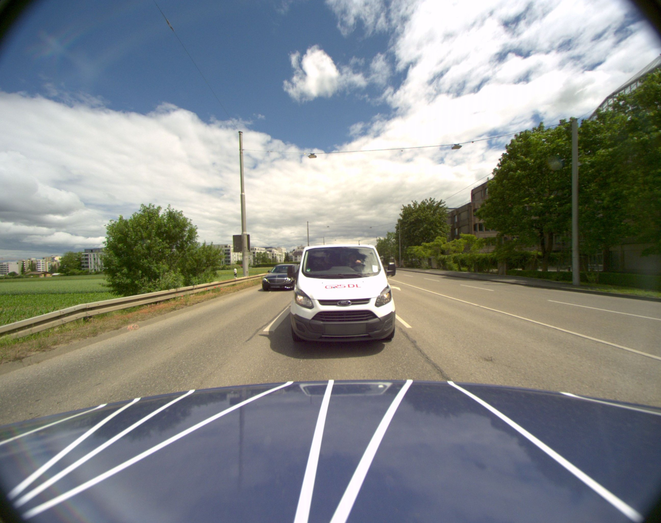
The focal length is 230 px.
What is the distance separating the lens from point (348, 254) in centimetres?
523

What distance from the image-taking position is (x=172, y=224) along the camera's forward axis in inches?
330

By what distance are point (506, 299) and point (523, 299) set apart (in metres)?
0.74

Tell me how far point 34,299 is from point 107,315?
92.9ft

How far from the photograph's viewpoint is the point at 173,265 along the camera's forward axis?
9076 millimetres

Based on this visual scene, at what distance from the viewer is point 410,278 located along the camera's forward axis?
73.0 feet

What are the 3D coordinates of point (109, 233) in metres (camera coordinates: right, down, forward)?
(-7.33, -1.00, 7.66)

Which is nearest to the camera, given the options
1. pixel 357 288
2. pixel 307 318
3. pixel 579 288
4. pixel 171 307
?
pixel 307 318

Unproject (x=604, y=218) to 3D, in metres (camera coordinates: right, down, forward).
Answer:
(14.80, -2.46, 12.58)

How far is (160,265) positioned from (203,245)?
2812 millimetres

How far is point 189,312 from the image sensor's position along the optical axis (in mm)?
7774

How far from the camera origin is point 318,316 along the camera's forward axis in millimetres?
3771

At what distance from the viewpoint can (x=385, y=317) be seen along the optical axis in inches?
156

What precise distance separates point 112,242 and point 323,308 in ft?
24.7

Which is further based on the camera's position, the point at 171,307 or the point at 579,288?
the point at 579,288

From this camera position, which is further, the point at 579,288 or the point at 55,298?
the point at 55,298

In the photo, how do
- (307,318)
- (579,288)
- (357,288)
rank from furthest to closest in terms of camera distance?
(579,288) → (357,288) → (307,318)

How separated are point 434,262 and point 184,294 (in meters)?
40.2

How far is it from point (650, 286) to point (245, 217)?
79.4ft

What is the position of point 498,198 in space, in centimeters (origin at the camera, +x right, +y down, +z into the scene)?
(1447, -570, 2015)

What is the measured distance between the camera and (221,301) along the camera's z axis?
9.86 metres

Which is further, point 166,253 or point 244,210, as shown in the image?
point 244,210

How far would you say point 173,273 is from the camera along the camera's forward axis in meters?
8.90
